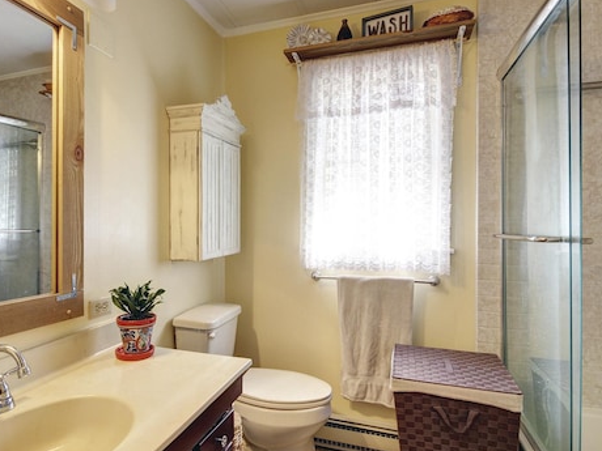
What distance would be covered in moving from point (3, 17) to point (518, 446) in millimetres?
2230

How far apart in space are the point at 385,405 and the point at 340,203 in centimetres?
106

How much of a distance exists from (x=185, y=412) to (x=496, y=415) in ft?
3.90

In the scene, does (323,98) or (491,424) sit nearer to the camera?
(491,424)

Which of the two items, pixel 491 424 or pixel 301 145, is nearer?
pixel 491 424

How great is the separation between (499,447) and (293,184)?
4.77ft

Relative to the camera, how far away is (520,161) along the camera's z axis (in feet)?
5.82

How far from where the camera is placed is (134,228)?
1.48 metres

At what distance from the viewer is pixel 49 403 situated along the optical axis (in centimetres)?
91

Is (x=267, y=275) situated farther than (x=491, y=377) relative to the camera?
Yes

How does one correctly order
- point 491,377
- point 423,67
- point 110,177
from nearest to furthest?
point 110,177, point 491,377, point 423,67

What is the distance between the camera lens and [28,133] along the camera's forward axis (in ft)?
3.34

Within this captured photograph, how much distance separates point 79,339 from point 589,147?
2.27 m

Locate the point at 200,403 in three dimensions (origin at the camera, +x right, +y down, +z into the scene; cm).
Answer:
(-26, 45, 96)

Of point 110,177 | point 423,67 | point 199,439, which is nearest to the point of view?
point 199,439

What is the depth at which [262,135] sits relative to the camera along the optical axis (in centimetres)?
223

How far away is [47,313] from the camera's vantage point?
1.06 m

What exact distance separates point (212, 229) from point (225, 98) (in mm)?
669

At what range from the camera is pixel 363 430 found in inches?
82.8

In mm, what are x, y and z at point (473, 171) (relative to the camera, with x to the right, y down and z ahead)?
(840, -272, 2005)

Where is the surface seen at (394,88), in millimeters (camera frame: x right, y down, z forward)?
(467, -707, 1996)

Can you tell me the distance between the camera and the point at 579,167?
1.24 metres

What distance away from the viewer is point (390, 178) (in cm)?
202
